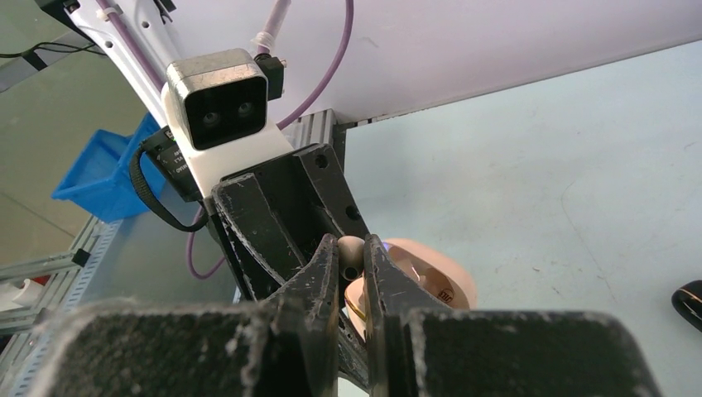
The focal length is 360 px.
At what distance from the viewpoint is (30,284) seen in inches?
26.99

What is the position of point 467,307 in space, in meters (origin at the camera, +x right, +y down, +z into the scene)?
(0.042, 0.041, 0.133)

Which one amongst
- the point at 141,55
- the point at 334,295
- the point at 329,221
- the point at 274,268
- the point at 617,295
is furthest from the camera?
the point at 617,295

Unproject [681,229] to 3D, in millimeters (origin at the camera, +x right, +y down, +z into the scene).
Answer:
(360, 34, 387)

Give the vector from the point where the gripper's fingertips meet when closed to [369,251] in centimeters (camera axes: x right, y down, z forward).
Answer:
(0.6, 0.0, -3.0)

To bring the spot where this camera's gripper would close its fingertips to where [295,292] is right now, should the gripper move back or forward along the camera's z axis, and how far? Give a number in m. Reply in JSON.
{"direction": "back", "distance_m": 0.063}

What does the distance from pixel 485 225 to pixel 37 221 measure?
166.5 centimetres

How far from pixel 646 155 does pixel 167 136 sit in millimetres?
550

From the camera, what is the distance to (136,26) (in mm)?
299

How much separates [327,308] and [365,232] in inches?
4.45

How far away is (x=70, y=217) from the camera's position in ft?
4.686

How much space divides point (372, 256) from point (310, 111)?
0.698 metres

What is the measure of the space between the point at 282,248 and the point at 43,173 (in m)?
1.626

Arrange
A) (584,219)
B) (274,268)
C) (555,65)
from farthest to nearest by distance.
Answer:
(555,65) > (584,219) > (274,268)

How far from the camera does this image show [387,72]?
27.43 inches

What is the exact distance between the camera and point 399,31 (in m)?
0.634

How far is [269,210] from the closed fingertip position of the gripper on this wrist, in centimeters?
4.9

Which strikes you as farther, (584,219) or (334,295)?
(584,219)

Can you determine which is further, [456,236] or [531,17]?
[531,17]

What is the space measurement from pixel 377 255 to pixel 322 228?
0.294 feet

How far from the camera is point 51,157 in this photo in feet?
4.356

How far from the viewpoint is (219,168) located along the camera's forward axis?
191mm

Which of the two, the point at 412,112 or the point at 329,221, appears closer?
the point at 329,221

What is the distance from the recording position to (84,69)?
1.252m

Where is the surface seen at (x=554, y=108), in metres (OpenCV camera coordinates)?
(0.318, -0.143, 0.562)

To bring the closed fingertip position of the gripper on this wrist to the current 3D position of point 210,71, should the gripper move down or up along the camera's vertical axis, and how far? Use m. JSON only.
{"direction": "up", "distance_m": 0.077}

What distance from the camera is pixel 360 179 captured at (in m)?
0.601
